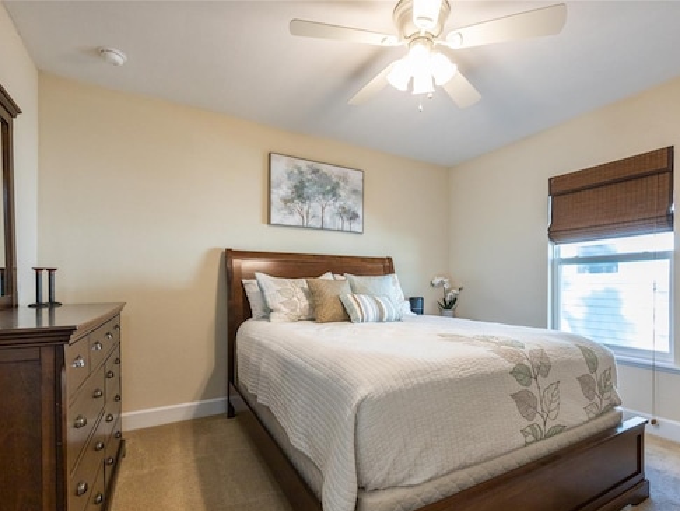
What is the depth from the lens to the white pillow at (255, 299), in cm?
275.0
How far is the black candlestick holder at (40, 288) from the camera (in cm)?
208.0
